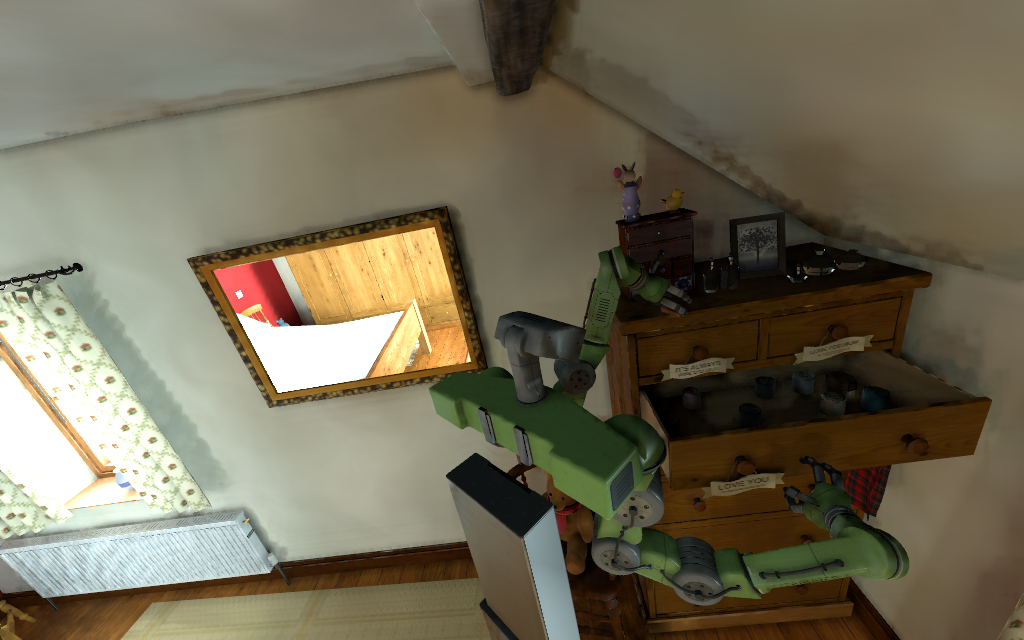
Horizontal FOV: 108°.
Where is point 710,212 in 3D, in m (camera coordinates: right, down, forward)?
(0.769, -0.416, 1.440)

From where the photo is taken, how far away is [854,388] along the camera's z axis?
1255 millimetres

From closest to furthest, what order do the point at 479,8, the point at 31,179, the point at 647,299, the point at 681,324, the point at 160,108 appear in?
the point at 479,8 < the point at 647,299 < the point at 681,324 < the point at 160,108 < the point at 31,179

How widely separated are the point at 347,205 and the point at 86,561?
2.728 meters

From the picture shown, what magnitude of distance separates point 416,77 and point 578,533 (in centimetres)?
190.9

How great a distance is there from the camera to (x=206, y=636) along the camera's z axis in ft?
6.773

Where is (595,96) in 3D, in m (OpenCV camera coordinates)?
(0.289, -0.774, 1.289)

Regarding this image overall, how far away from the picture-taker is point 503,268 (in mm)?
1544

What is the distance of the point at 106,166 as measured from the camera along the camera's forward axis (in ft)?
4.691

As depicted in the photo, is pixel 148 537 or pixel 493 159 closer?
pixel 493 159

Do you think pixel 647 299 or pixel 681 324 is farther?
pixel 681 324

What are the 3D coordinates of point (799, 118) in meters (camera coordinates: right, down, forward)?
(0.550, -0.386, 0.712)

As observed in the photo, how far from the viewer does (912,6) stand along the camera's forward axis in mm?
382

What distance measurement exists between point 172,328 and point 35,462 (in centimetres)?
142.5

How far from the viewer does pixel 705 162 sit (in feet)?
4.448

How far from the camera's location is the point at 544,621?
740mm

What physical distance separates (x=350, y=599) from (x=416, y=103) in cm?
254.0

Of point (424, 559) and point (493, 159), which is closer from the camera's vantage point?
point (493, 159)

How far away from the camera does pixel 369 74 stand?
4.067 ft

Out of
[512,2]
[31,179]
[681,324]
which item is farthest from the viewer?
[31,179]

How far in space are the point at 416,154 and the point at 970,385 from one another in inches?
72.85

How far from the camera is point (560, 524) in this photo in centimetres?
160.4

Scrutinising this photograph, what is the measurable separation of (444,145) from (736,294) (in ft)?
3.685
